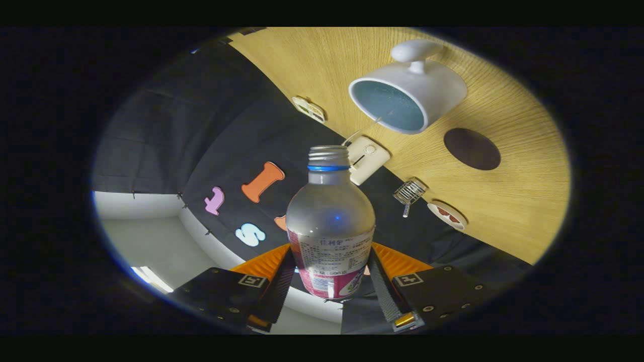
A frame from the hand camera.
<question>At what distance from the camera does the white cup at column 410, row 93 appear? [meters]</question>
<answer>0.071</answer>
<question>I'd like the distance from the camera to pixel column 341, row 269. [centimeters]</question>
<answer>10.3</answer>
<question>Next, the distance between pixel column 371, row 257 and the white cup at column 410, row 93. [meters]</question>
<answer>0.139</answer>
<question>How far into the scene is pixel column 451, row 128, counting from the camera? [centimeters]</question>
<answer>15.3</answer>
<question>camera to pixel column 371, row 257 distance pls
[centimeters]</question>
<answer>12.2</answer>
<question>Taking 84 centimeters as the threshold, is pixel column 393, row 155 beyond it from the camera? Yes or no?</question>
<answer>No.</answer>
